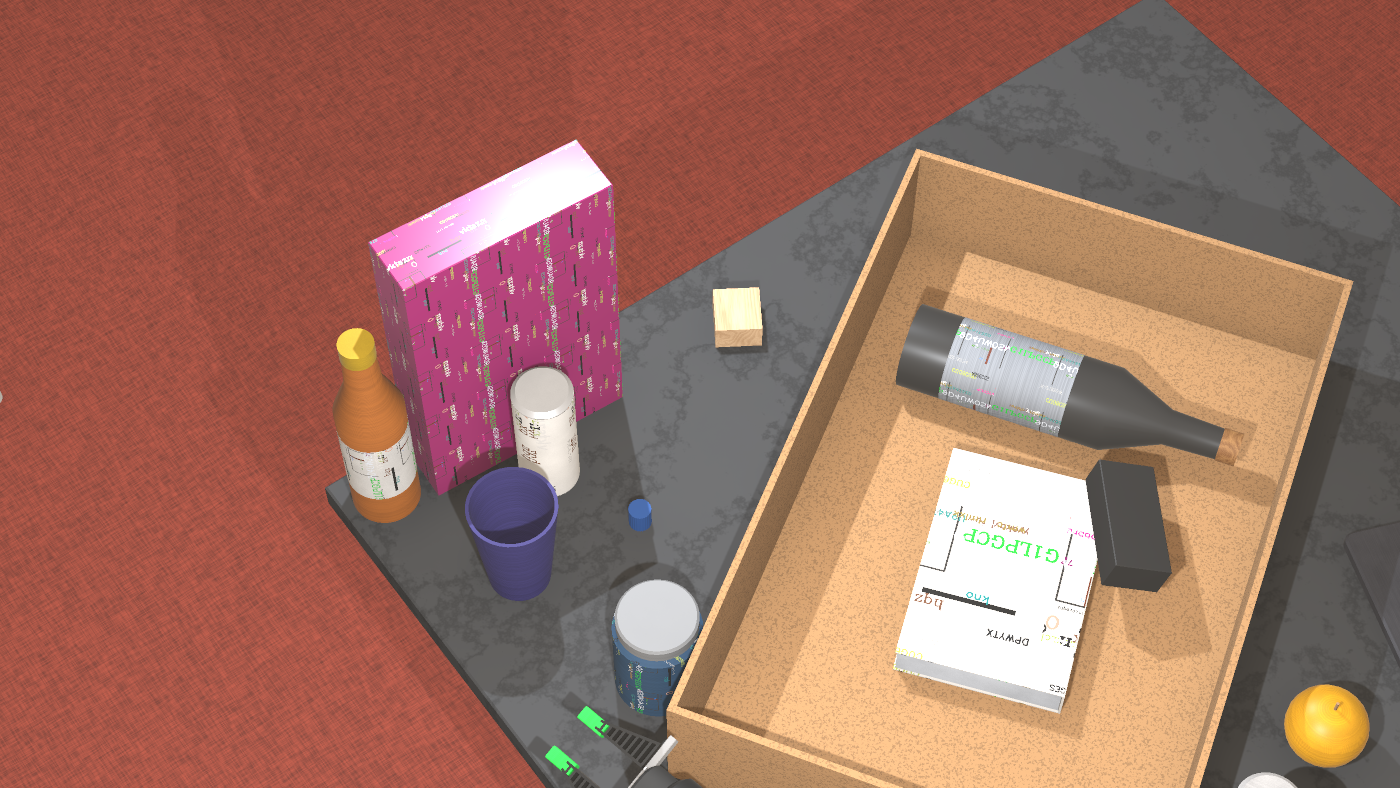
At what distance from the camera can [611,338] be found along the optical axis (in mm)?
2069

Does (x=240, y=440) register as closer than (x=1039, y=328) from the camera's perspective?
No

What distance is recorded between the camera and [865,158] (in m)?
3.495

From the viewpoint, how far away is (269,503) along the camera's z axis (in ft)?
10.405

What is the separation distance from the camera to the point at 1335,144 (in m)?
3.510

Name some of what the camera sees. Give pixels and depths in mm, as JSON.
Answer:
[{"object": "cup", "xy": [514, 520], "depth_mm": 2035}, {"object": "box", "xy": [1128, 526], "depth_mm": 1999}]

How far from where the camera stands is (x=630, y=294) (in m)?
3.360

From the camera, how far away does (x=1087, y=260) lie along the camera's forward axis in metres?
2.184

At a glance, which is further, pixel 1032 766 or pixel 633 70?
pixel 633 70

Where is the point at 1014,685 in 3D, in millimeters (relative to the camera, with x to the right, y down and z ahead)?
(258, 239, 1967)

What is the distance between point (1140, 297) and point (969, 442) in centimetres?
22.3

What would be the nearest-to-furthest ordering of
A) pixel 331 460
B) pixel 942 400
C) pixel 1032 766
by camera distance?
1. pixel 1032 766
2. pixel 942 400
3. pixel 331 460

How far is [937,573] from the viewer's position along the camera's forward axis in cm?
201.7

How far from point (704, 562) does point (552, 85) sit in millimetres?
1641

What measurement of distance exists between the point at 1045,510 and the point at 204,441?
1.519 metres

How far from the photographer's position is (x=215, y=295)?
3358 mm

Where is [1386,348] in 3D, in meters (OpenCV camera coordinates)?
(0.626, -0.042, 2.185)

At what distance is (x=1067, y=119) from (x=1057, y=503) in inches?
18.08
